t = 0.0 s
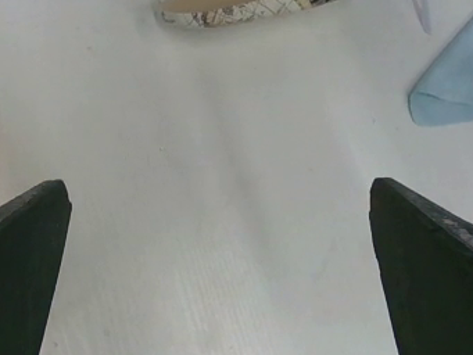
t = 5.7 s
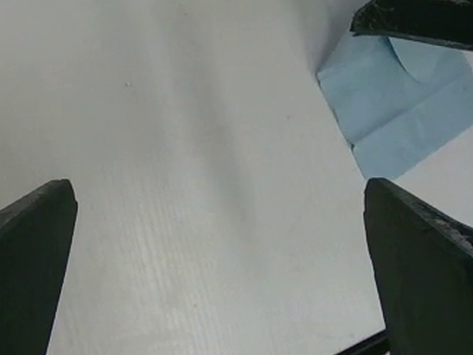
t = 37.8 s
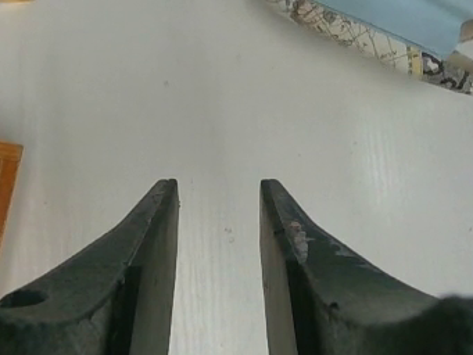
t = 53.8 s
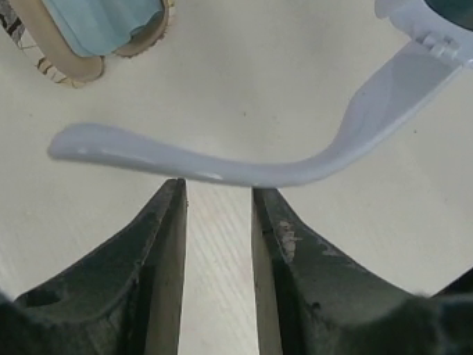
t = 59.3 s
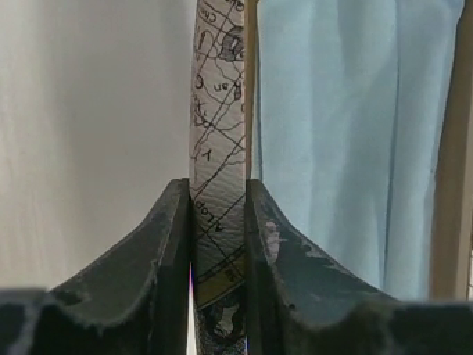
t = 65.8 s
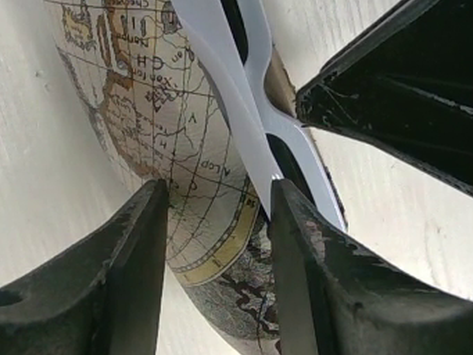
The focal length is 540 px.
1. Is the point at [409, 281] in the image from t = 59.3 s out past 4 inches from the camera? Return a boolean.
true
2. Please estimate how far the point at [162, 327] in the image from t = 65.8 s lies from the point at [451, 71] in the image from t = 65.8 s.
6.1 inches
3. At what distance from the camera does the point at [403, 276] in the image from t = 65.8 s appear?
3.4 inches
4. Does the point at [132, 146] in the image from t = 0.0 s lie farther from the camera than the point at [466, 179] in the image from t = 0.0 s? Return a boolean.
false
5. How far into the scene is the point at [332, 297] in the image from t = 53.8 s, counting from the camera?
2.9 inches
